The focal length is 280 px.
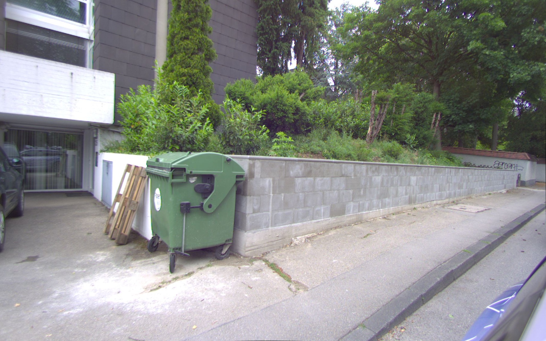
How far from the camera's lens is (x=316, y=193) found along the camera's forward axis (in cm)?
505

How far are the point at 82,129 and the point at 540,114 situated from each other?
91.2 ft

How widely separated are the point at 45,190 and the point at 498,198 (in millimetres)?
16584

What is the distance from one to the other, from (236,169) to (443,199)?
8369 millimetres

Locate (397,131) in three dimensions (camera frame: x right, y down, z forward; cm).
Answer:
(573, -154, 1261)

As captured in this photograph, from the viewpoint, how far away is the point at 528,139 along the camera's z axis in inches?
786

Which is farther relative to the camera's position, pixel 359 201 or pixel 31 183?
pixel 31 183

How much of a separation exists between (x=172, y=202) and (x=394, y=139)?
11.4 m

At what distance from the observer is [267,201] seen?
4288 mm

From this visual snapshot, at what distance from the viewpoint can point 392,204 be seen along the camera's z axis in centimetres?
693

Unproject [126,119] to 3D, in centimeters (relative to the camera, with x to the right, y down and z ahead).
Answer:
(-340, -111, 675)

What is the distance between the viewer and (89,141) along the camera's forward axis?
947 cm

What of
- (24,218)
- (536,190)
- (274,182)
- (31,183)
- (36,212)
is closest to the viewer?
(274,182)

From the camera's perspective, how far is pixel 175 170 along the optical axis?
3334mm

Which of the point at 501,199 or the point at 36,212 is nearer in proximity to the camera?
the point at 36,212

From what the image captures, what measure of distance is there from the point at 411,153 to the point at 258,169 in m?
9.72

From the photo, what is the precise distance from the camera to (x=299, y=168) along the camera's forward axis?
4.72 m

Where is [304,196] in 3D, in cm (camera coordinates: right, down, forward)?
(60, 49, 482)

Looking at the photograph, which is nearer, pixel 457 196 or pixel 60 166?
pixel 60 166

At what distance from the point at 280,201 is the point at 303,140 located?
14.0 ft

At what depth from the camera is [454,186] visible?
32.4 feet

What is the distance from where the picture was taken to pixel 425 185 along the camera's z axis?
8227 millimetres

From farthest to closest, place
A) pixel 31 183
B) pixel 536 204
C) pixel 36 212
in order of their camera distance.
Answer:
pixel 536 204 > pixel 31 183 > pixel 36 212
